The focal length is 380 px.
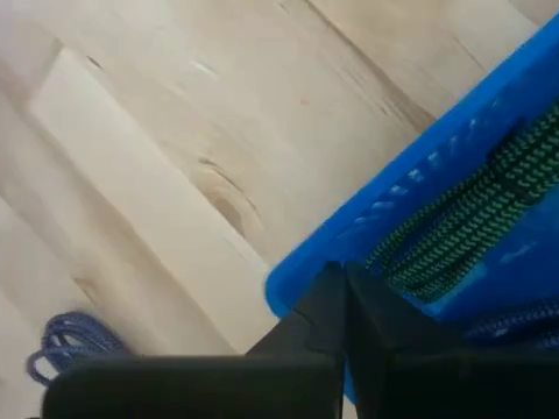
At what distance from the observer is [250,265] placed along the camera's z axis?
0.573 feet

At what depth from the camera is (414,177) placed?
101mm

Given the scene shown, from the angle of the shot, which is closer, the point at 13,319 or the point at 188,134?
the point at 188,134

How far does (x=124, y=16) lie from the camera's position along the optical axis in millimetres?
178

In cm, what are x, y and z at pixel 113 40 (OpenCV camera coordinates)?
(-7.7, -7.9, 18.2)

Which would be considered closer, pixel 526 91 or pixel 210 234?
pixel 526 91

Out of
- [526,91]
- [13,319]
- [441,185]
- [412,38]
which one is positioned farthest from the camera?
[13,319]

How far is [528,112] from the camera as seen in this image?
103 millimetres

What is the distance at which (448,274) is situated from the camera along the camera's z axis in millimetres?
128

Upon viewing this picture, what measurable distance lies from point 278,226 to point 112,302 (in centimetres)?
10.3

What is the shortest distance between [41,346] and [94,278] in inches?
2.19

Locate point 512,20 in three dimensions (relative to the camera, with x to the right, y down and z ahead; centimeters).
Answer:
(8.3, -6.7, 12.8)

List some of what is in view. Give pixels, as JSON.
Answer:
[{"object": "green braided cable", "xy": [496, 221]}]

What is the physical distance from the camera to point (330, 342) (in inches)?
2.40

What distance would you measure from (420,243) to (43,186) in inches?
7.60

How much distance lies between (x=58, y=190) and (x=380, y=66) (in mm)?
172

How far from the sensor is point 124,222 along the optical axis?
0.638ft

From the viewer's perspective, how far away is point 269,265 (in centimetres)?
17.2
